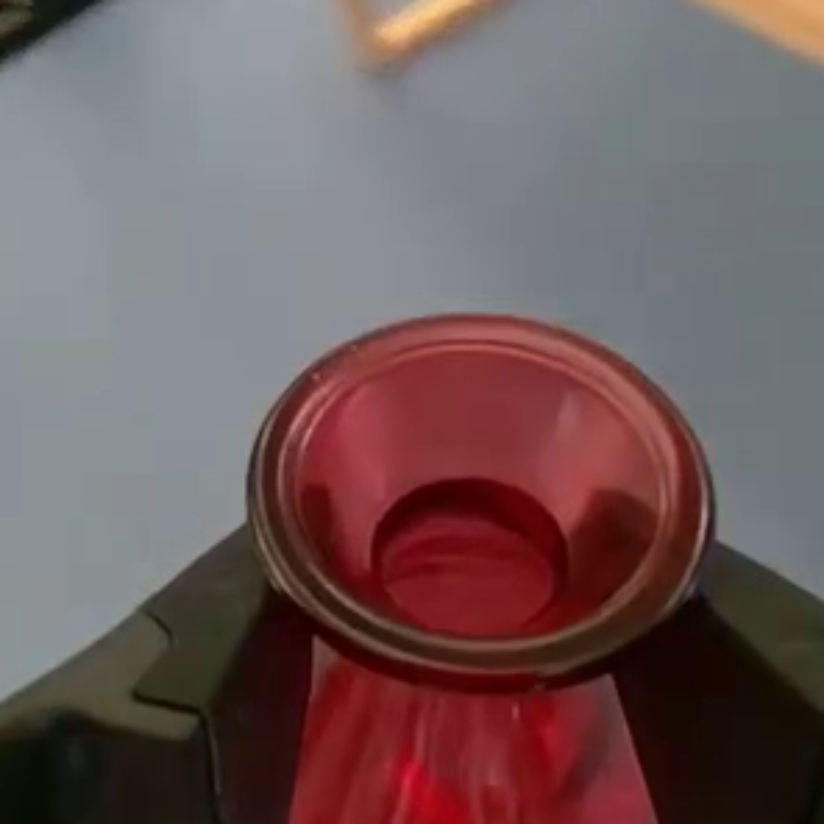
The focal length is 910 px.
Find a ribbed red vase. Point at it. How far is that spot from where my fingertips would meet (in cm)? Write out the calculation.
Where the fingertips would meet: pixel (464, 541), depth ≈ 10.9 cm
Ribbed red vase: pixel (480, 491), depth ≈ 10.6 cm
Forward = object depth − fingertip depth = 10.6 − 10.9 = -0.3 cm
Right of the fingertips ≈ 0.2 cm
Down from the fingertips ≈ -0.6 cm
Distance = √(forward² + right² + down²) = √((-0.3)² + 0.2² + (-0.6)²) = 0.7 cm
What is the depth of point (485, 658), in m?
0.07
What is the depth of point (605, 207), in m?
0.38
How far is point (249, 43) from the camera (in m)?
0.53
